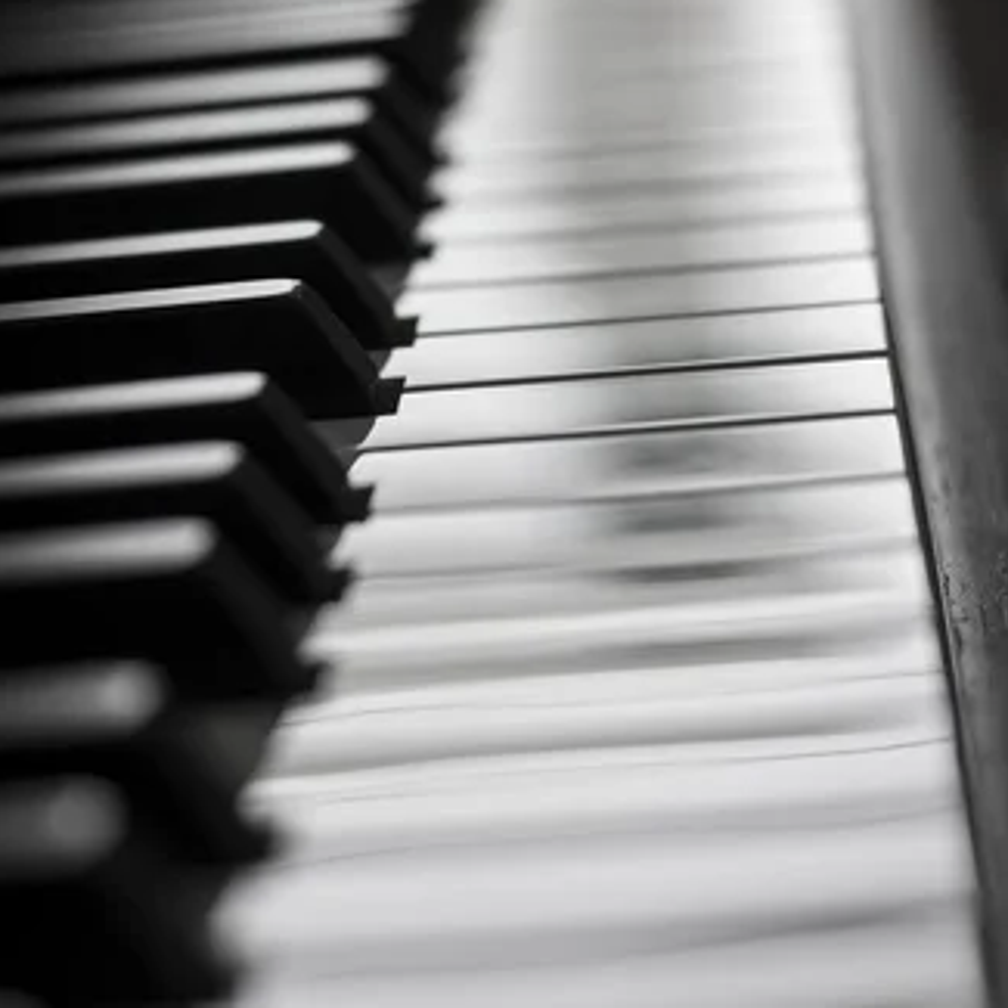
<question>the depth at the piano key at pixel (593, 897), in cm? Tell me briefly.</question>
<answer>29.3 cm or so.</answer>
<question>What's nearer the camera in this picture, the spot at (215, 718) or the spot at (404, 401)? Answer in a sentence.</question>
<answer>It's the spot at (215, 718).</answer>
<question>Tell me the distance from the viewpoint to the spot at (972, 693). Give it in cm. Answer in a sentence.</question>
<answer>The spot at (972, 693) sits about 31.9 cm away.</answer>
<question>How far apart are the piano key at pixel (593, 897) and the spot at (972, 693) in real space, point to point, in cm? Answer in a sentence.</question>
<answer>They're about 4.1 cm apart.</answer>
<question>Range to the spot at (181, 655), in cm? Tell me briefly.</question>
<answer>Approximately 32.3 cm.</answer>
